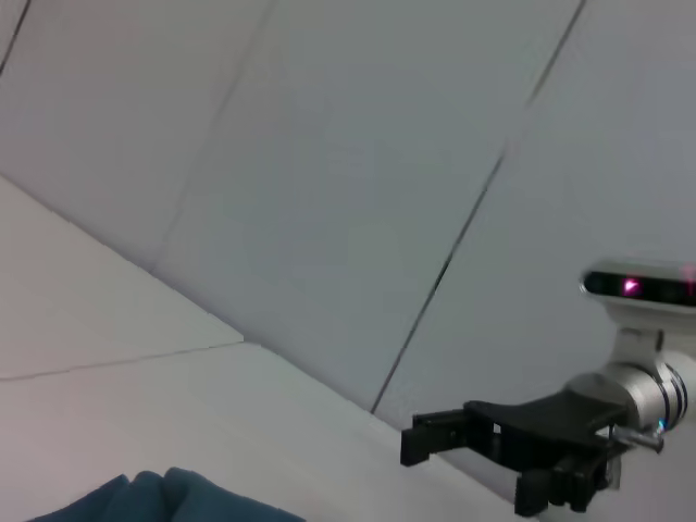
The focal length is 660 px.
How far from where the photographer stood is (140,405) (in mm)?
578

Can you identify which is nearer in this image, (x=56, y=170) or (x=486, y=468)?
(x=486, y=468)

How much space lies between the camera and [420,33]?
826mm

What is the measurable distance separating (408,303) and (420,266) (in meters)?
0.049

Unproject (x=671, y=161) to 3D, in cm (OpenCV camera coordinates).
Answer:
(36.0, -11.4, 72.8)

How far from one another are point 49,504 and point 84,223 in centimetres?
67.9

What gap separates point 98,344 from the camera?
2.147ft

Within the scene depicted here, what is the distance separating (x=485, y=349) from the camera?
2.611 feet

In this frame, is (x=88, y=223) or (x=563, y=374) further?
(x=88, y=223)

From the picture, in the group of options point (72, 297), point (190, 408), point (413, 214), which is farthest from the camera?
point (413, 214)

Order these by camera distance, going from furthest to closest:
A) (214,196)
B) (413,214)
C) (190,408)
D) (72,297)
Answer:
(214,196)
(413,214)
(72,297)
(190,408)

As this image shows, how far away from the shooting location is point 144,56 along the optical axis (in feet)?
3.197

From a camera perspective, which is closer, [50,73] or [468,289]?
[468,289]

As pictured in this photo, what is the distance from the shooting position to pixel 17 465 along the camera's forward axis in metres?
0.425

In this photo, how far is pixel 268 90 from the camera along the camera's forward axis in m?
0.904

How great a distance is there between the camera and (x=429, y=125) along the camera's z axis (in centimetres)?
82.3

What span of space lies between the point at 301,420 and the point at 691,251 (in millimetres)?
457

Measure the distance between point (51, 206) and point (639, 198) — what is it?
32.84 inches

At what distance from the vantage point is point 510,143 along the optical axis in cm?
78.8

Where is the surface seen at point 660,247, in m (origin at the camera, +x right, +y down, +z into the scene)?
(0.350, -0.020, 0.731)

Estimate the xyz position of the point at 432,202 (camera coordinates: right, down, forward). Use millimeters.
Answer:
(114, -78, 821)

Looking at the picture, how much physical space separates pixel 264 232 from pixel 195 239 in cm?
11.2

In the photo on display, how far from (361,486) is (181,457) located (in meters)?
0.189
